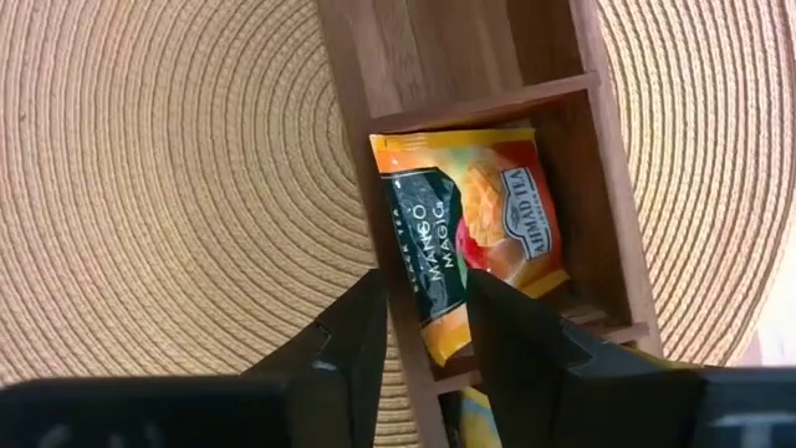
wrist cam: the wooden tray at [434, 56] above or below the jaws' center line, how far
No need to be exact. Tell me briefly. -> Target offset 61 mm up.
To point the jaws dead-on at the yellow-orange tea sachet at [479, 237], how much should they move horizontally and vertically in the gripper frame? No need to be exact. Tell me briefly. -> 16 mm to the right and 6 mm up.
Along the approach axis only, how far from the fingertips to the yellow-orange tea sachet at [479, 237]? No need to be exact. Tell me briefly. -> Still 24 mm.
